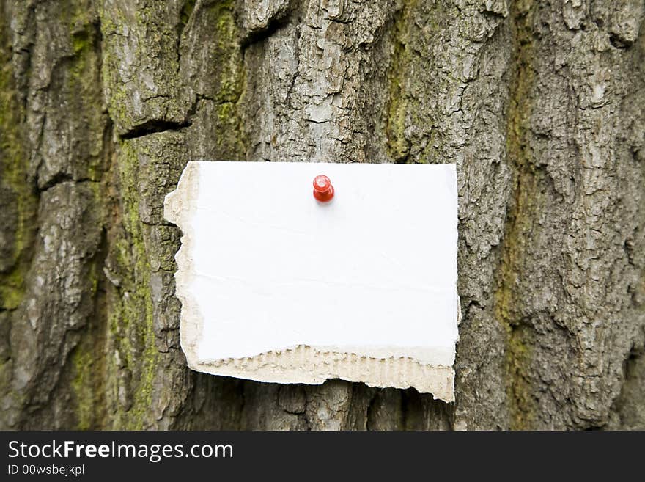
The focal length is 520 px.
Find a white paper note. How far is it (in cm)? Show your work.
Position in the image: (319, 272)
Endpoints: (178, 252), (455, 292)
Apparent size = √((455 − 178)² + (292 − 252)²) = 280 px
Actual size ≈ 12.7 cm
Depth = focal length × actual size / apparent size = 520 × 12.7 / 280 = 23.6 cm
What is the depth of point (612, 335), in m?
0.242
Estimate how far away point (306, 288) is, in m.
0.236
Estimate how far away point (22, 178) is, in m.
0.265
